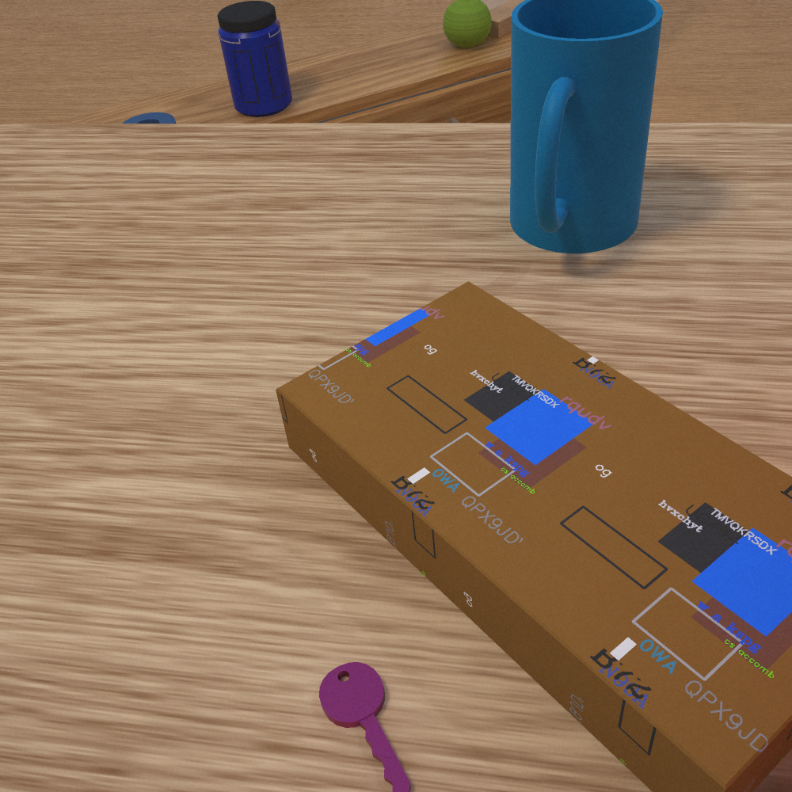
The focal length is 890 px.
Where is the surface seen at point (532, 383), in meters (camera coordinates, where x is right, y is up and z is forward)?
(0.054, 0.005, 0.353)

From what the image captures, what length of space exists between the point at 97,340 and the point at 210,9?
301.7cm

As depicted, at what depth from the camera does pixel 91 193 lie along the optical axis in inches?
22.68

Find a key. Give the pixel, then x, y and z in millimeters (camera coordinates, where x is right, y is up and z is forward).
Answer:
(362,712), at (-11, -104, 290)

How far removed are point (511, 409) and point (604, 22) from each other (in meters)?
0.241

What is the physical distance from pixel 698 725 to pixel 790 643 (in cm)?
4.0

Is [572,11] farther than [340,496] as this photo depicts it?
Yes

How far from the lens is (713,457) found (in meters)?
0.317

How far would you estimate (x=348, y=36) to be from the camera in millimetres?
2828

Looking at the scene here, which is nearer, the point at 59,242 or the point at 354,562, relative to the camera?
the point at 354,562

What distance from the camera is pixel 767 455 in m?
0.363

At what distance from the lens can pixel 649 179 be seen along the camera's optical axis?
1.745ft

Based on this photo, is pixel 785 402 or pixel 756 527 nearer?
pixel 756 527

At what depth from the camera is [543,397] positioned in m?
0.347

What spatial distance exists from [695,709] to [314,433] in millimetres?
172

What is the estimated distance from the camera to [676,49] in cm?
254.3

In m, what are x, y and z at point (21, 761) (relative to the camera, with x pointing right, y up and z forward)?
(-0.123, -0.120, 0.291)

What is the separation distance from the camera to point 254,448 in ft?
1.280
